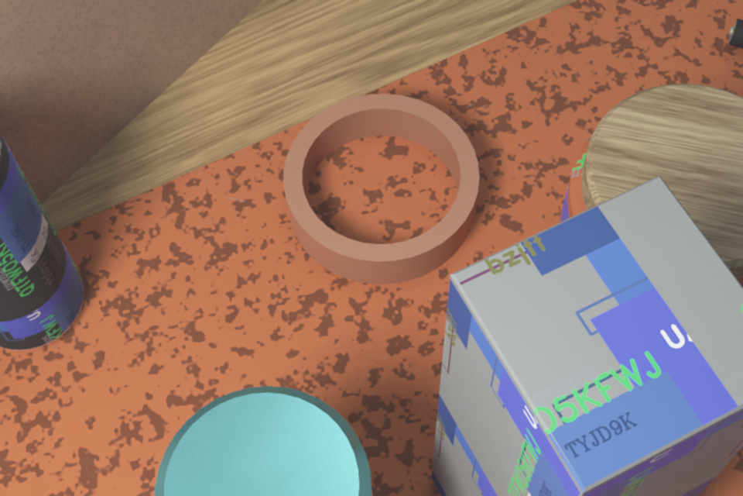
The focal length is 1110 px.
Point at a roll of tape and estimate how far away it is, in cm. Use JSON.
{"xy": [373, 123], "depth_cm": 56.0}
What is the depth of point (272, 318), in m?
0.523
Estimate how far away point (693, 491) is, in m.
0.382
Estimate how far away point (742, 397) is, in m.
0.290
